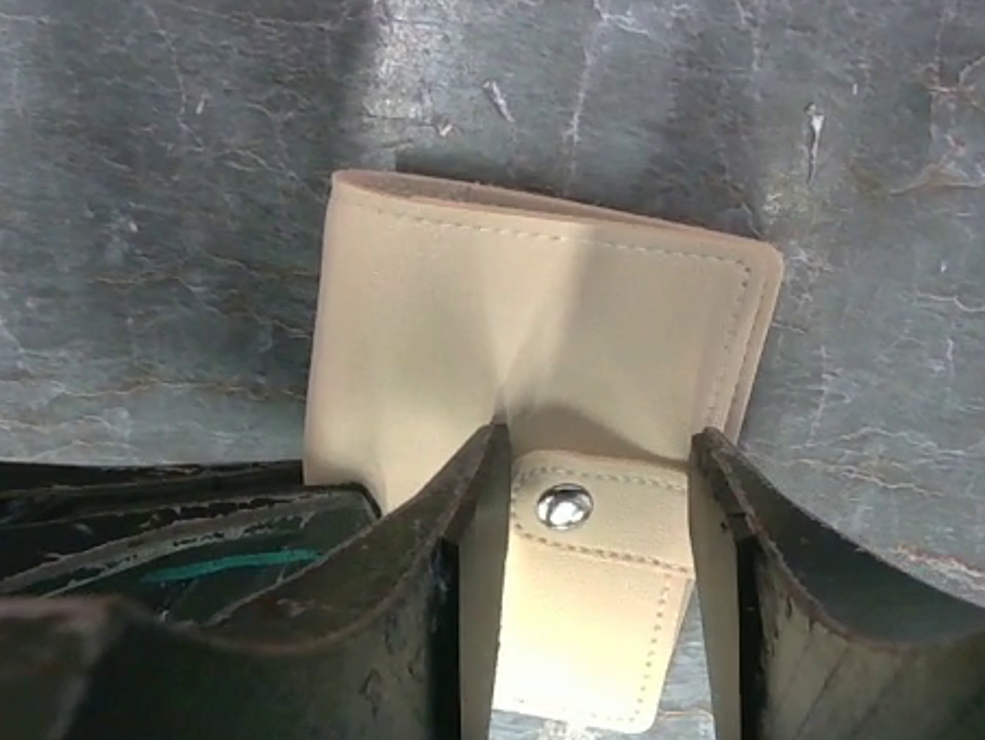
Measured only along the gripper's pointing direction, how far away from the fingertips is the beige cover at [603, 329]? About 1.4 cm along the axis.
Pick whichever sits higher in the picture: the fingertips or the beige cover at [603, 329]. In the picture, the beige cover at [603, 329] appears higher than the fingertips.
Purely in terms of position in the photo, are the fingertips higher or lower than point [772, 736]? In the photo, the fingertips appear higher than point [772, 736].
